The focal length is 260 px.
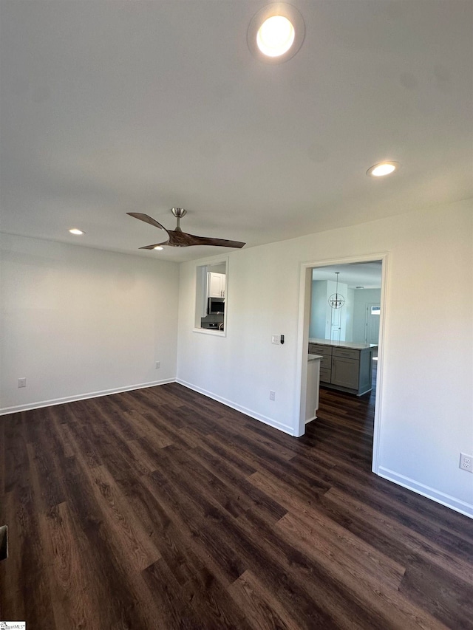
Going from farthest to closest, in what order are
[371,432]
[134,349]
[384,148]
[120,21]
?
[134,349], [371,432], [384,148], [120,21]

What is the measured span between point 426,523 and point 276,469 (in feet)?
4.01

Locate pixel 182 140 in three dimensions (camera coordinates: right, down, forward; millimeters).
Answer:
(-302, -969, 1428)

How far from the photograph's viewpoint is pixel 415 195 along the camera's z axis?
79.0 inches

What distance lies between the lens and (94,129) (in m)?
1.36

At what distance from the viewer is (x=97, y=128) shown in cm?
135

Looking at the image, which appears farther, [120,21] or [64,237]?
[64,237]

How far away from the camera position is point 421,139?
134 centimetres

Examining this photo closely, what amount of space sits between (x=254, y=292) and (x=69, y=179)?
2.55 m

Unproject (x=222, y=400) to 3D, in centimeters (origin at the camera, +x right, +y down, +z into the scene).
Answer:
(-25, 146, 438)

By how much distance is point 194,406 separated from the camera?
416 cm

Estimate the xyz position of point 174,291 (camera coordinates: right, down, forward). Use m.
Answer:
(-1.28, -0.49, 5.35)

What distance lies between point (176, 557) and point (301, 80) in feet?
8.65

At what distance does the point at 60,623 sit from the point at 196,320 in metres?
4.05

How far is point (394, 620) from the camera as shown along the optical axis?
4.40 ft

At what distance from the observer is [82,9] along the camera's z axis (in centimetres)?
80

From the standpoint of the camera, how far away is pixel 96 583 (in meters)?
1.47

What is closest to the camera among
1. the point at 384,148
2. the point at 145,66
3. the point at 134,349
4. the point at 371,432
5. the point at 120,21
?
the point at 120,21

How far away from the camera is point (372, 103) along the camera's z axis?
1.13m

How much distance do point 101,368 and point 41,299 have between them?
1434 millimetres

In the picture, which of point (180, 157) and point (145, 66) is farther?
point (180, 157)

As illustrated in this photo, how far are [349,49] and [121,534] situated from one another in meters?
2.89

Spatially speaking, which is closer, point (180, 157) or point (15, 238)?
point (180, 157)
